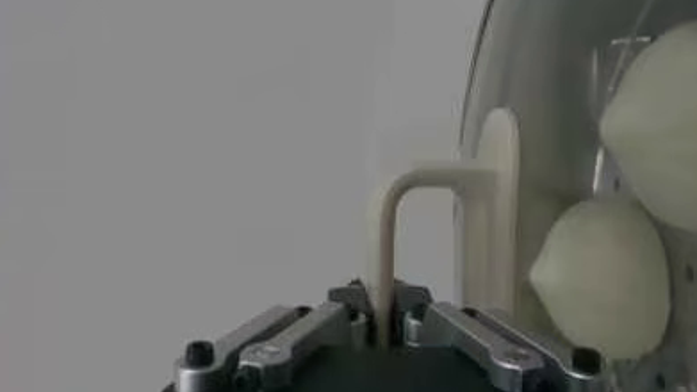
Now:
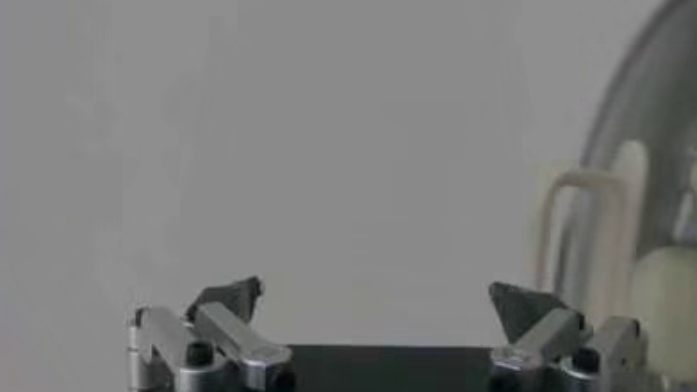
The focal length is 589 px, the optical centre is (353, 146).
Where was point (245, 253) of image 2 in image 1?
[101, 291]
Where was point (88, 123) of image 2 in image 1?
out of view
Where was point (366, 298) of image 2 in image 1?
[256, 306]
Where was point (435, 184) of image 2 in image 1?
[305, 157]
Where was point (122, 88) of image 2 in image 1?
out of view
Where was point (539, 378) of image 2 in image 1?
on the gripper
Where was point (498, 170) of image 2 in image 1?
[374, 124]
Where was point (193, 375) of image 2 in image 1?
on the gripper
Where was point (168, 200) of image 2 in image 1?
out of view
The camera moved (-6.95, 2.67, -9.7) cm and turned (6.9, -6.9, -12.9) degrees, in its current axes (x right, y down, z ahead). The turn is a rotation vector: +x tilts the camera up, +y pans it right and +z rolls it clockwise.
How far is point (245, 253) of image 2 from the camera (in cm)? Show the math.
Same point in image 1: (101, 291)
Lens distortion: small
Without the rotation = (101, 291) rotated by (-6.9, 6.9, 12.9) degrees = (141, 307)
Parallax in x = 141 - 245 = -104 px
Pixels from centre = 141 - 353 = -212 px
Depth = (focal length × move right - pixels from centre × move ahead) / parallax = (589 × (-6.95) - (-212) × (-9.7)) / (-104) = (-4093.55 - 2056.4) / (-104) = -6149.95 / (-104) = 59.1 cm
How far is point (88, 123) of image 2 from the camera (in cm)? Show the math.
Same point in image 1: out of view, so can't triangulate
Estimated depth ≈ 60.5 cm
